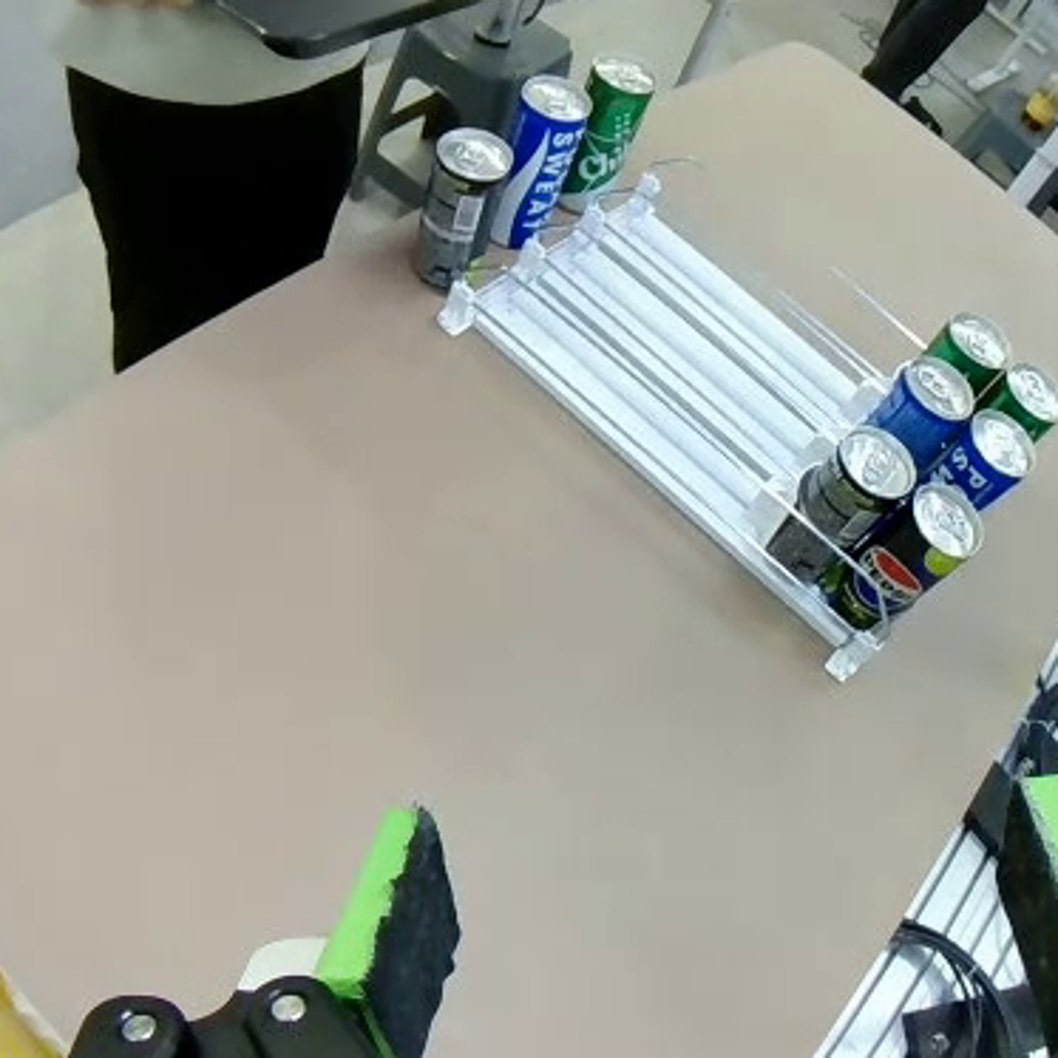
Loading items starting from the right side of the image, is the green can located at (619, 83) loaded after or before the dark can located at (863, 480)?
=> After
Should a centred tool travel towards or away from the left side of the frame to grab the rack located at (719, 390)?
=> Away from
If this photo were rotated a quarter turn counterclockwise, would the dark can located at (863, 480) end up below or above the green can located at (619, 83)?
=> Above
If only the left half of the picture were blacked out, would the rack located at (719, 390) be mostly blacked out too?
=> No
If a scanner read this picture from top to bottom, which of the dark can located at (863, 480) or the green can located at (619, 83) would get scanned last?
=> The dark can
